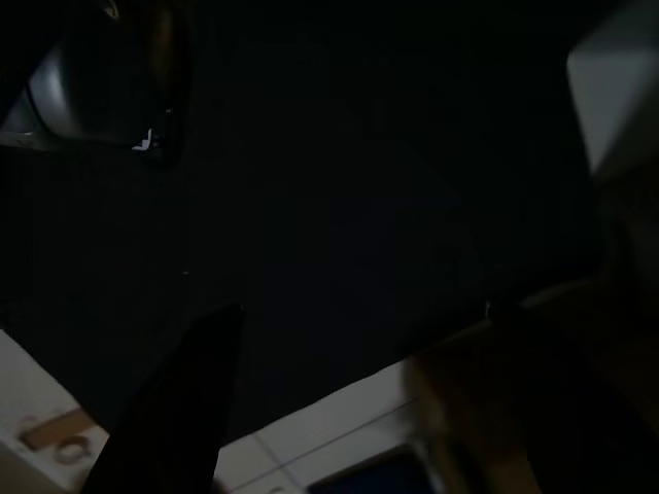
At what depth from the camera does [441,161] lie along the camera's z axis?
570mm

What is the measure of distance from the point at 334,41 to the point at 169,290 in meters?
0.409

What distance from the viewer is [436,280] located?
62.5cm

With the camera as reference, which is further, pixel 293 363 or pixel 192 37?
pixel 293 363

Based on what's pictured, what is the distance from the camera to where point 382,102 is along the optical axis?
54.0 centimetres

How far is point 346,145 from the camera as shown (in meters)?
0.556

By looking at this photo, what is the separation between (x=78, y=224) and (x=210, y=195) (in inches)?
7.11

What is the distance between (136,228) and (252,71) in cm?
26.3

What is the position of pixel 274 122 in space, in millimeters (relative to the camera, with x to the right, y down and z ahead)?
(-76, -151, 538)

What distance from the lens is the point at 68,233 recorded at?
0.552m

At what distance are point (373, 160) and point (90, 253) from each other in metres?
0.410

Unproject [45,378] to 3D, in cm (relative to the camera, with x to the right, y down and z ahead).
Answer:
(-42.5, 20.6, 60.6)

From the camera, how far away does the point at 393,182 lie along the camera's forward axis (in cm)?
57.5

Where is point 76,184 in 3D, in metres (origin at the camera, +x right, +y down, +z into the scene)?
(-0.334, -0.071, 0.535)

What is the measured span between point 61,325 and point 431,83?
2.006 feet

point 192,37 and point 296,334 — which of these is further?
point 296,334

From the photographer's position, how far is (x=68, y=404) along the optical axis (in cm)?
62.7

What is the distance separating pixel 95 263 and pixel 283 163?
0.979 feet

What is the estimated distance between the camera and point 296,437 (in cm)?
74.7

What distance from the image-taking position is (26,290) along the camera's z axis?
22.22 inches
